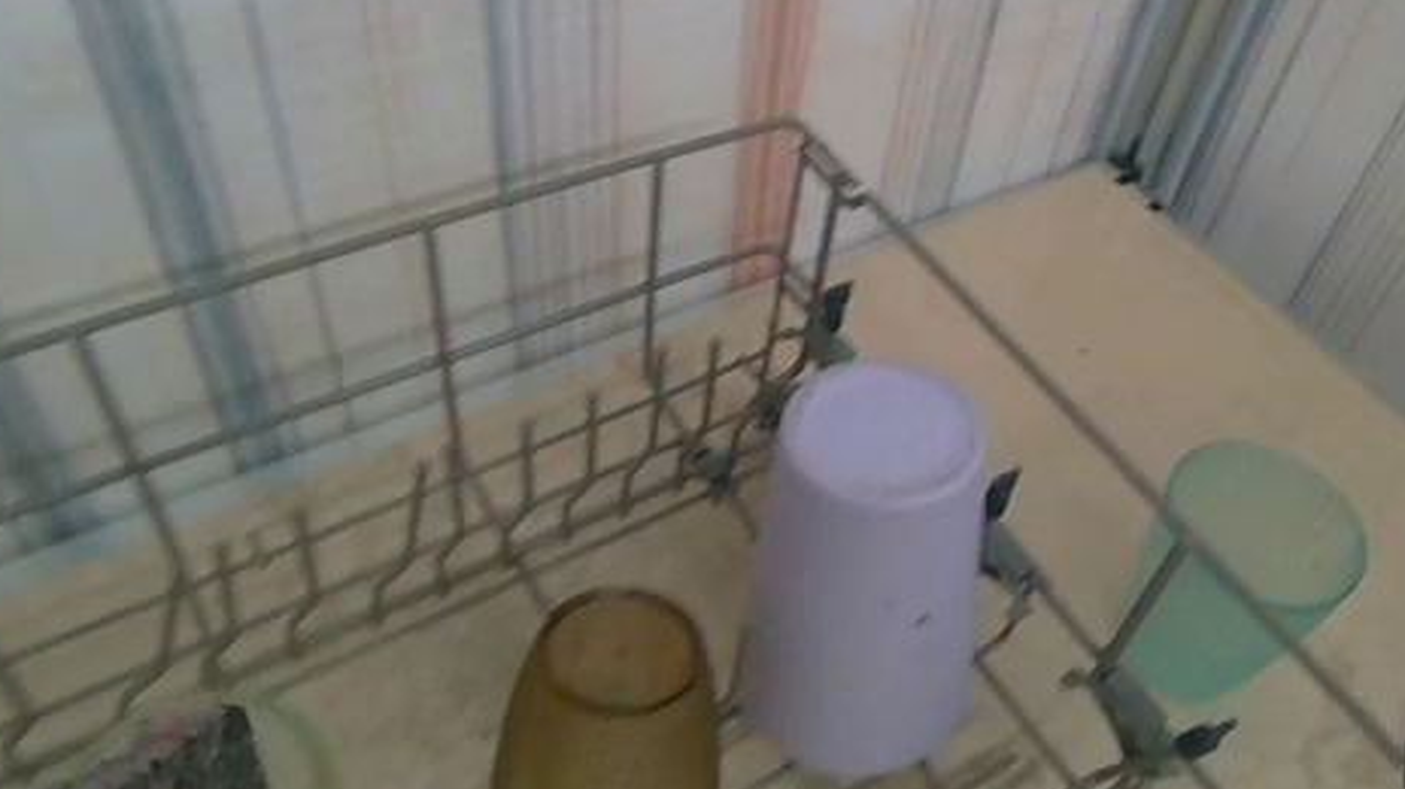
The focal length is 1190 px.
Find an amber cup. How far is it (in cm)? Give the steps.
Pixel: (608, 744)
Opposite edges: (503, 739), (717, 766)
Size in the image = sqrt((717 - 503)^2 + (766 - 739)^2) = 216 px
True size: about 6.2 cm
Depth = focal length * true size / size in the image = 1190 * 6.2 / 216 = 34.2 cm
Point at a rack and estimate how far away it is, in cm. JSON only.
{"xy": [365, 517], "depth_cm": 50.5}
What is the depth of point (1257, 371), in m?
0.643
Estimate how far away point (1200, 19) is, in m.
0.710
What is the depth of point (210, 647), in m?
0.454
